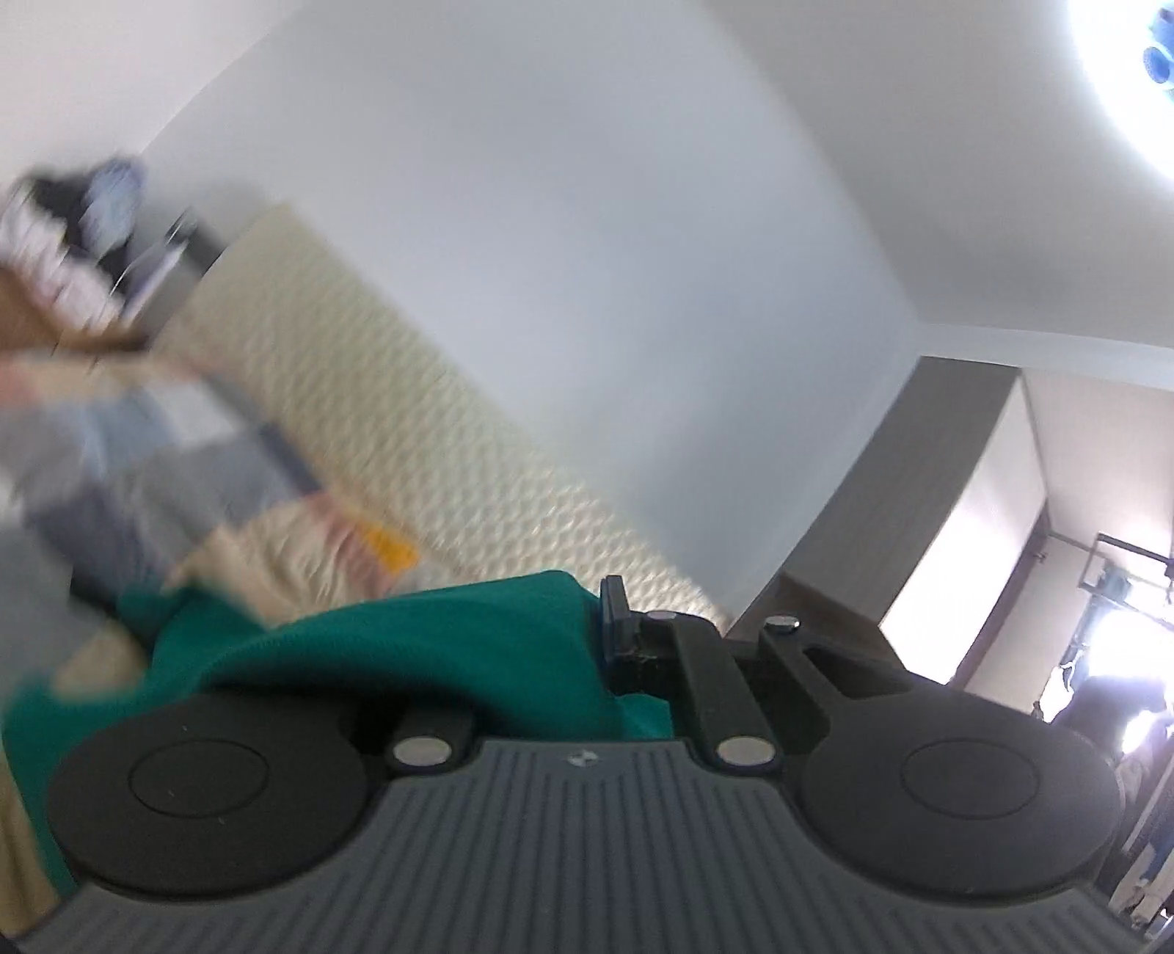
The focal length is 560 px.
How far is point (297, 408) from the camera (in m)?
1.261
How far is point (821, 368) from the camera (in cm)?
216.5
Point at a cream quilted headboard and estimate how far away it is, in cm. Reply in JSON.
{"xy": [382, 409], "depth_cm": 135.8}
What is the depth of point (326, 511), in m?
1.048
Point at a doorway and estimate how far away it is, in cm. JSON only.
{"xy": [1031, 612], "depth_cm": 245.1}
